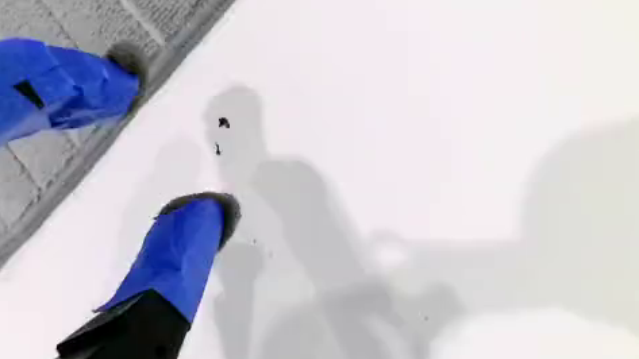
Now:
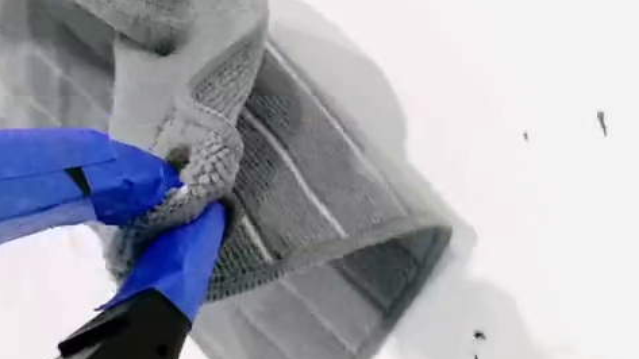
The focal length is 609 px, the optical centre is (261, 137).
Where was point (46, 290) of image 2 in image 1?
out of view
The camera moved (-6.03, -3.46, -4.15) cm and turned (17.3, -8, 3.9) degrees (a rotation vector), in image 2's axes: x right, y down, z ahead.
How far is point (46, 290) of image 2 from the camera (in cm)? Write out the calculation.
Match in image 1: out of view, so can't triangulate
Depth by eye ≈ 35.6 cm
